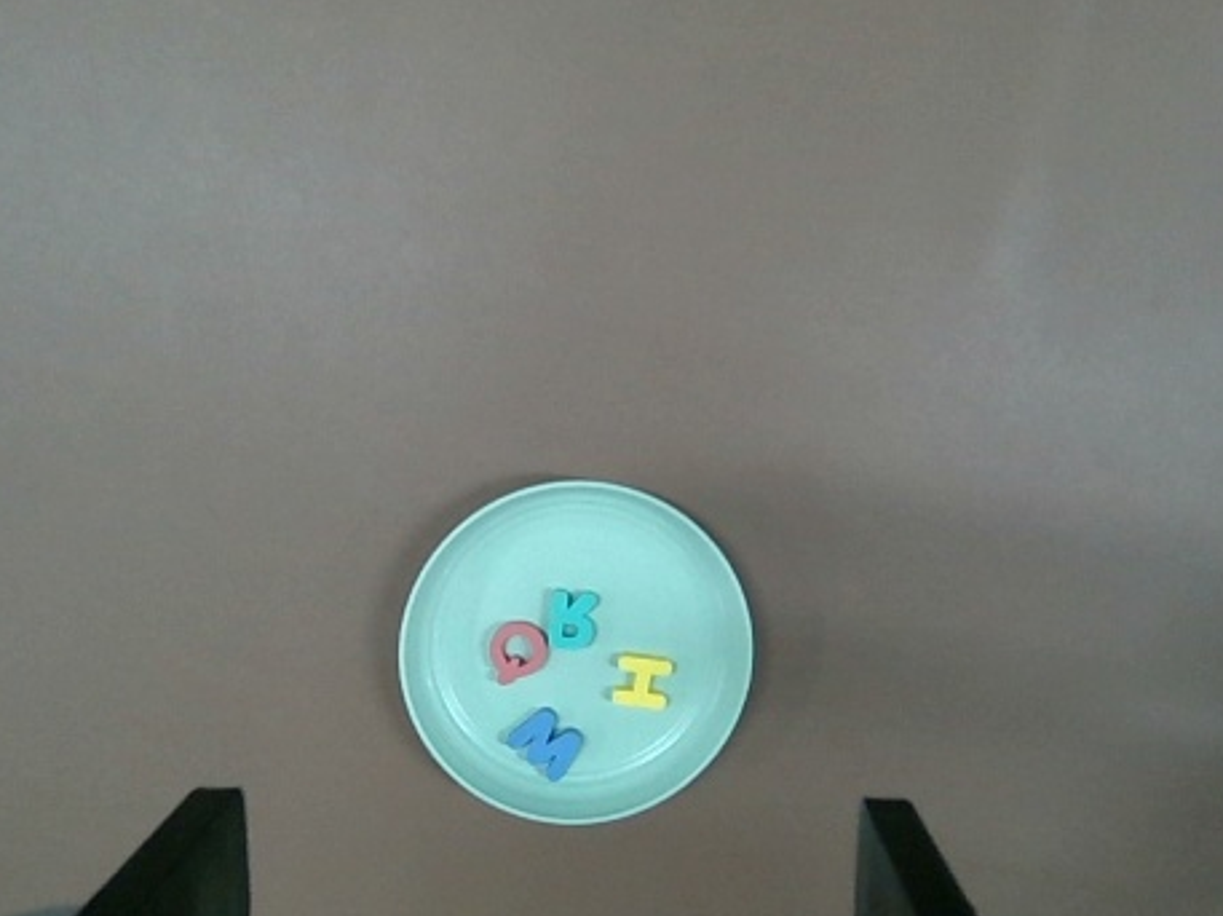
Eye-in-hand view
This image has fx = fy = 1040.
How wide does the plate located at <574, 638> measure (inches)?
7.9 inches.
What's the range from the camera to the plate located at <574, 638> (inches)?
23.7 inches.
